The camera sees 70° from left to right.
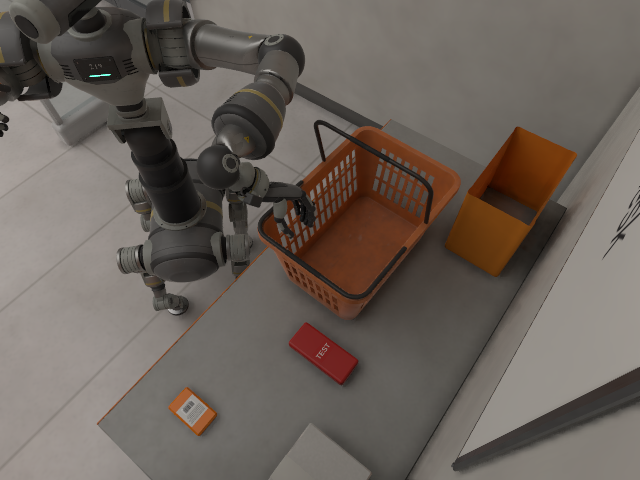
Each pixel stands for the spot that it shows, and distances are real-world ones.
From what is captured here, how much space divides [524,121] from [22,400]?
8.084 feet

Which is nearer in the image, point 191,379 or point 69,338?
point 191,379

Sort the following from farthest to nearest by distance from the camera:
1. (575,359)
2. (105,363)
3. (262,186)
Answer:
(105,363), (262,186), (575,359)

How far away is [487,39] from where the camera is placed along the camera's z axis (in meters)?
1.860

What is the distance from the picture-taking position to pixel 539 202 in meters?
1.277

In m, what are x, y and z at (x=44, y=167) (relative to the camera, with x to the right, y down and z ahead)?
(-1.567, -0.412, 2.593)

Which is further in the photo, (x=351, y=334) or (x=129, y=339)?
(x=129, y=339)

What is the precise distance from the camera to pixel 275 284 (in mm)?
1188

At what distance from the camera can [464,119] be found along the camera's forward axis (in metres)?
2.213

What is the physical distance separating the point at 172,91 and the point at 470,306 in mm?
2483

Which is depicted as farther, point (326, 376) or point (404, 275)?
point (404, 275)

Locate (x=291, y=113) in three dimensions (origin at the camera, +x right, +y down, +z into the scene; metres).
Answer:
(-0.176, -0.779, 2.809)

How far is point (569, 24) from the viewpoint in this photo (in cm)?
163.1

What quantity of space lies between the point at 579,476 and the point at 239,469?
870 mm

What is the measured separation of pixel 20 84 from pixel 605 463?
130.0cm

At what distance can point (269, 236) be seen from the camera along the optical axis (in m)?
0.994

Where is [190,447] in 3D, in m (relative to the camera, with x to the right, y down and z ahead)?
(-0.279, 0.447, 0.982)

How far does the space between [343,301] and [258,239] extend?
139.1cm

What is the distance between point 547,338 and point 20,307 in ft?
7.720

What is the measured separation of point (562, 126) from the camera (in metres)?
1.919

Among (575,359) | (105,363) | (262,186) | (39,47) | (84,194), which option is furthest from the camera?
(84,194)

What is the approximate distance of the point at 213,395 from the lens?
1.040 metres

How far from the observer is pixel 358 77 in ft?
8.076
